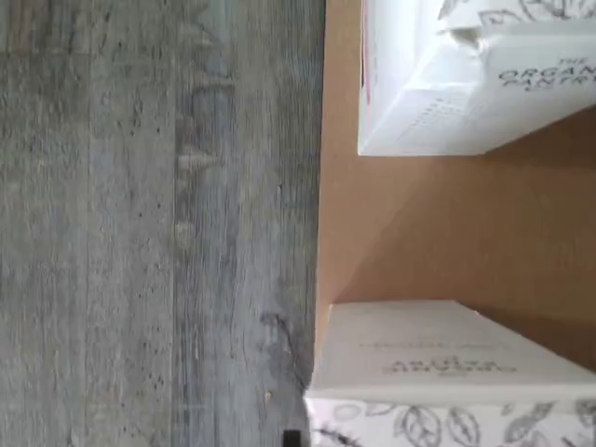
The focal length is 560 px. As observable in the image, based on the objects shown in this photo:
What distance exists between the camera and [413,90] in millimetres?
159

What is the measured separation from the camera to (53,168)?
0.363 m

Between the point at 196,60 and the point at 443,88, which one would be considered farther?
the point at 196,60

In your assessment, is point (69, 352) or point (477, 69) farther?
point (69, 352)

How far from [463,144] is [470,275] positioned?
0.247 feet

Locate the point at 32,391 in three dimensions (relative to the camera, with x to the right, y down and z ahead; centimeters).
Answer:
(-17.6, 10.2, 36.4)

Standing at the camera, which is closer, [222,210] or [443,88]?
[443,88]

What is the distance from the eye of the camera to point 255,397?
368 millimetres

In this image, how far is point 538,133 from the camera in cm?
29.4

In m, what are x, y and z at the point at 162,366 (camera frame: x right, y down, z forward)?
(-0.093, 0.086, 0.366)

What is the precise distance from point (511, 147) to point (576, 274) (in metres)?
0.074

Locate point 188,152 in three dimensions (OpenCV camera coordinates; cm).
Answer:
(-7.7, -5.3, 36.6)

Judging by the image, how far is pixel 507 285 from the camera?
29.5cm

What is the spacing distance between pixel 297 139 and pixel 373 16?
0.159 m

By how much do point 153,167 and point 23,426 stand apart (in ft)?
0.614

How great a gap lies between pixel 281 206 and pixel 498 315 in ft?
0.493

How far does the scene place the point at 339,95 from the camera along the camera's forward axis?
299mm

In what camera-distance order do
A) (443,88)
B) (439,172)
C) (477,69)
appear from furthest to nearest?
(439,172) > (443,88) > (477,69)

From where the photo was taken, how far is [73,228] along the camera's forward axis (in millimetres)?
364

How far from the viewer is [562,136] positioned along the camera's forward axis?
0.294 meters

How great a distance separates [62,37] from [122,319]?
0.185 m

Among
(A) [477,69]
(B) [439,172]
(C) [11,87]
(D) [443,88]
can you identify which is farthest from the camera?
(C) [11,87]

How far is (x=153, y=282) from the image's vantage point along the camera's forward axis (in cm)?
36.5
